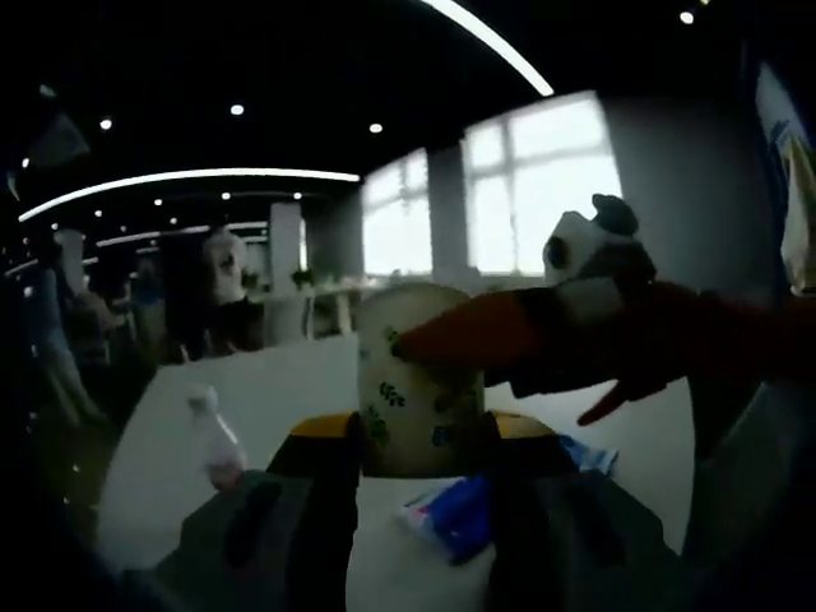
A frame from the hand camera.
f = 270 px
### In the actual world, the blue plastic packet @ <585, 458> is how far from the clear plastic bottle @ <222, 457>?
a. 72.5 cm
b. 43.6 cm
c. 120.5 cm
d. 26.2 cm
b

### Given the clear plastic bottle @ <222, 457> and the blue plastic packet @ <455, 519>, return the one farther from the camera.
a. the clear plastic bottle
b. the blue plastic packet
b

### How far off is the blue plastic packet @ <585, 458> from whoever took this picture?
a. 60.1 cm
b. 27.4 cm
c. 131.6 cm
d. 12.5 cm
b

